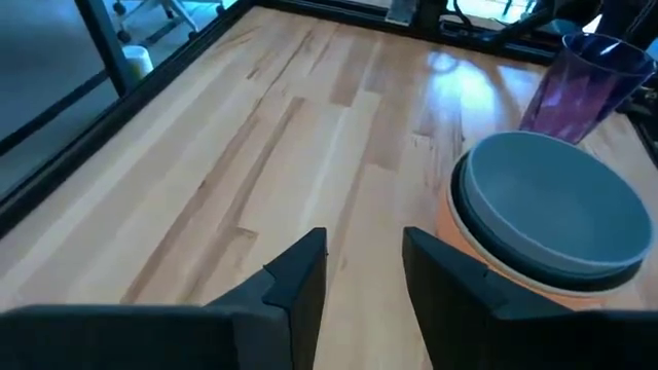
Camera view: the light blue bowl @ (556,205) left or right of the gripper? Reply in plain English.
From the hand's current position, the light blue bowl @ (556,205) is to the right.

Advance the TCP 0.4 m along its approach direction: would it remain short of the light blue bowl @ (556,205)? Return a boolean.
False

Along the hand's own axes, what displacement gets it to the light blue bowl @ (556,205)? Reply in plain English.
In the end effector's own frame, reaching the light blue bowl @ (556,205) takes a move of 0.213 m to the right, 0.072 m down and 0.208 m forward.

